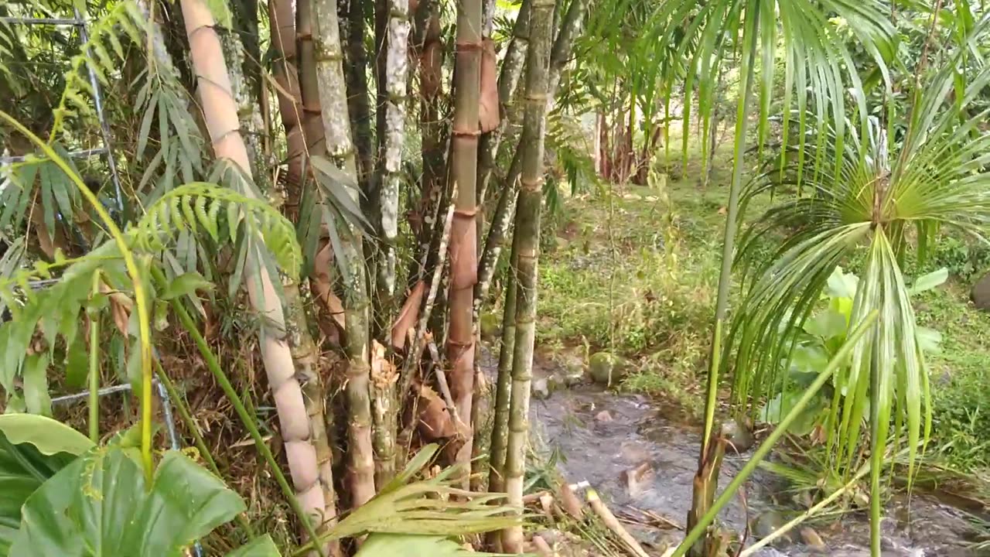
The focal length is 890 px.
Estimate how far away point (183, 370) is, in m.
3.54
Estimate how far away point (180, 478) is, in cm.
229.8
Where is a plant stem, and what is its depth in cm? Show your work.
Position in the image: (241, 413)
Edge pixels: (152, 267), (325, 556)
Size in pixels = sqrt((325 - 152)**2 + (556 - 267)**2) = 337 px
Physical size ~ 99.4 cm
Distance from the camera = focal length * physical size / size in pixels = 890 * 99.4 / 337 = 262.5 cm
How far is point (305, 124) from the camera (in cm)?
337.6
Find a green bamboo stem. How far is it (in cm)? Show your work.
Position in the image: (95, 367)
Edge pixels: (93, 443), (97, 271)
Size in pixels = sqrt((97 - 93)**2 + (443 - 271)**2) = 172 px
Physical size ~ 47.7 cm
Distance from the camera = focal length * physical size / size in pixels = 890 * 47.7 / 172 = 246.8 cm
